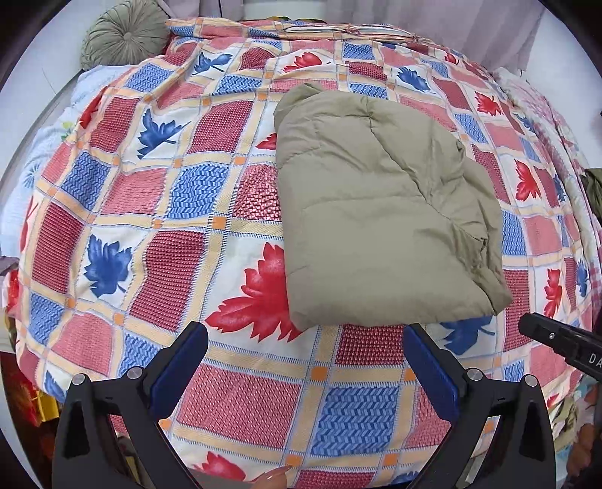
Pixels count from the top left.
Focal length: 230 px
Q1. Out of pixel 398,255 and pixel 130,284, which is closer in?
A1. pixel 398,255

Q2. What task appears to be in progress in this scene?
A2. Folding a fabric item

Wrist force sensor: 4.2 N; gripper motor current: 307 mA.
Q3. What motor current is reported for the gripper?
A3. The reported gripper motor current is 307 mA.

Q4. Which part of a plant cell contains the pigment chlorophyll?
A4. The chloroplast

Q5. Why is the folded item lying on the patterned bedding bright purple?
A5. The folded item is not purple; it is a khaki or olive-beige colour.

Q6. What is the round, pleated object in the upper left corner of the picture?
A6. A round cushion

